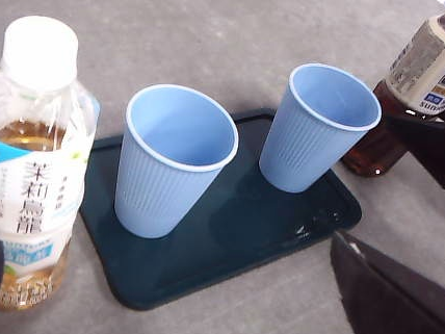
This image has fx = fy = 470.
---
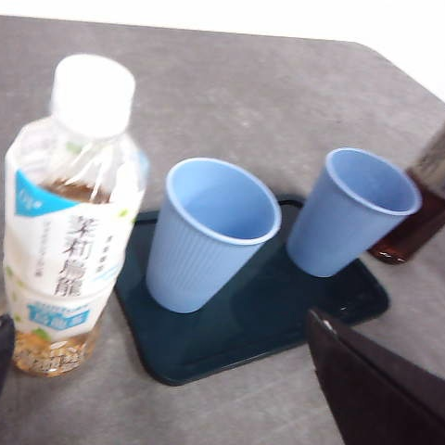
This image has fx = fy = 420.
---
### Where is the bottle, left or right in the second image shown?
left

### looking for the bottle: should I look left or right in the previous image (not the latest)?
left

